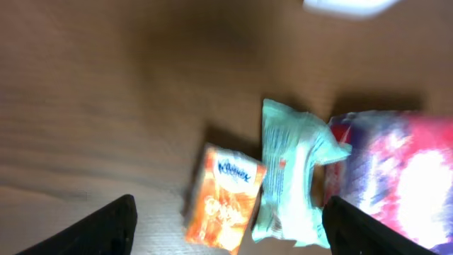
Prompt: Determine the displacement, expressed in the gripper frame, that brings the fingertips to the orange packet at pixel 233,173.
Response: Right by 0.5 cm, down by 3.5 cm, forward by 7.1 cm.

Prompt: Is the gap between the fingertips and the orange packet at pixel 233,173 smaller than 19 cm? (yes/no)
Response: Yes.

